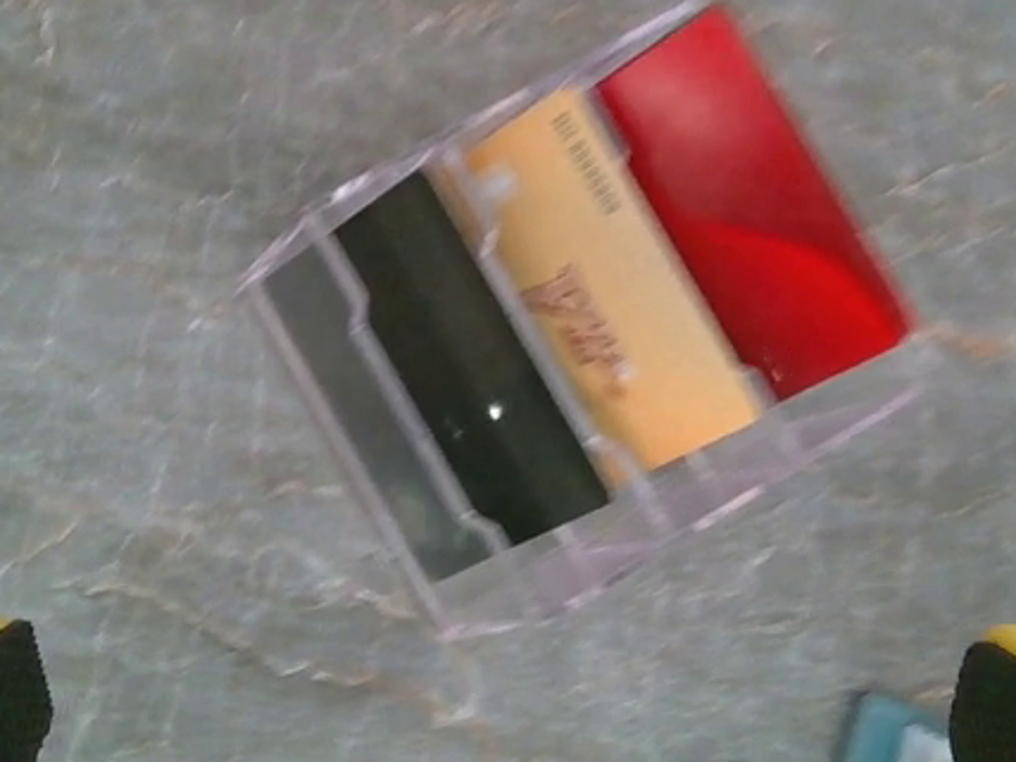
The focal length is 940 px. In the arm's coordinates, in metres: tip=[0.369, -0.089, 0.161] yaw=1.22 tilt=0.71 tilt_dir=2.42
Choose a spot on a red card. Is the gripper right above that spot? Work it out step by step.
Red card: at (798, 294)
Where the gripper would land: (332, 578)
Gap right in the picture: about 0.096 m
Gap up in the picture: about 0.063 m
Picture right, in the arm's axes = (cos(yaw), sin(yaw)) = (cos(1.22), sin(1.22)) = (0.344, 0.939)
Picture up, in the arm's axes = (-sin(yaw), cos(yaw)) = (-0.939, 0.344)
Move = gap right * picture right + gap up * picture up = 0.096 * (0.344, 0.939) + 0.063 * (-0.939, 0.344) = (-0.026, 0.112) m
Goal = tip + move = (0.369, -0.089) + (-0.026, 0.112) = (0.343, 0.023) m
Length of the move = sqrt((-0.026)^2 + 0.112^2) = 0.115 m
Lined up (within 0.02 m)? 0.115 >= 0.02, so no
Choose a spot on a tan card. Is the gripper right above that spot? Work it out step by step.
Tan card: at (591, 260)
Where the gripper would land: (332, 578)
Gap right in the picture: about 0.052 m
Gap up in the picture: about 0.071 m
Picture right, in the arm's axes = (cos(yaw), sin(yaw)) = (cos(1.22), sin(1.22)) = (0.344, 0.939)
Picture up, in the arm's axes = (-sin(yaw), cos(yaw)) = (-0.939, 0.344)
Move = gap right * picture right + gap up * picture up = 0.052 * (0.344, 0.939) + 0.071 * (-0.939, 0.344) = (-0.049, 0.073) m
Goal = tip + move = (0.369, -0.089) + (-0.049, 0.073) = (0.320, -0.016) m
Length of the move = sqrt((-0.049)^2 + 0.073^2) = 0.088 m
Lined up (within 0.02 m)? 0.088 >= 0.02, so no
